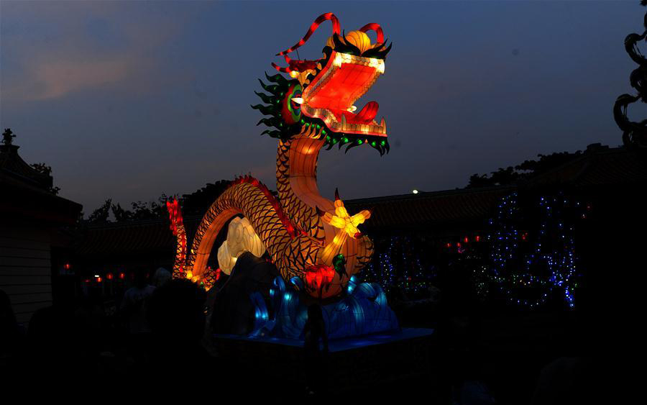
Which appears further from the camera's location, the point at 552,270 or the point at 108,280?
the point at 108,280

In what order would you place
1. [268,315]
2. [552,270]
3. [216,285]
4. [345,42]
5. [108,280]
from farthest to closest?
[108,280] → [552,270] → [216,285] → [268,315] → [345,42]

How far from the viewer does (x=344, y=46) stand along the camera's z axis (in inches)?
247

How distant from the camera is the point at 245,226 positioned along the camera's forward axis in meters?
9.09

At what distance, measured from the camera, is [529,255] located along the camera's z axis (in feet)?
41.3

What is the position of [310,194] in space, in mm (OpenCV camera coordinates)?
(-177, -105, 7211)

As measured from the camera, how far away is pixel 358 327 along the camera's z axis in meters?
6.61

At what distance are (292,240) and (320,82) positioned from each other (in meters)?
2.02

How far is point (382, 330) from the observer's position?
6836 millimetres

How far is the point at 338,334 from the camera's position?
6441 millimetres

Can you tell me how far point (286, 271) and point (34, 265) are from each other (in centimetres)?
386

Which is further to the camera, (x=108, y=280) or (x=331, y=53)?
(x=108, y=280)

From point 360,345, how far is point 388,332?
3.15 ft

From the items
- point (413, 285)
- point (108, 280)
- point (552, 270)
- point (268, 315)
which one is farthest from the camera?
point (108, 280)

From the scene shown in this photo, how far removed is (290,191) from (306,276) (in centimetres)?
128

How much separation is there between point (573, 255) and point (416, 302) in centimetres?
401

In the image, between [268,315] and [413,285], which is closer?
[268,315]

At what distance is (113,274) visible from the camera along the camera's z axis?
20984 mm

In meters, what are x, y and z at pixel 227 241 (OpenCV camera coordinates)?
(-1.67, 0.68, 9.44)

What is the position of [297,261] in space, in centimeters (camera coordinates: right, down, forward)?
(-32, 73, 671)

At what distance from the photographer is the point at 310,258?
6566 millimetres

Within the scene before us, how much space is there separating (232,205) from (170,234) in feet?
44.8

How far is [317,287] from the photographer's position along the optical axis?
6551 millimetres
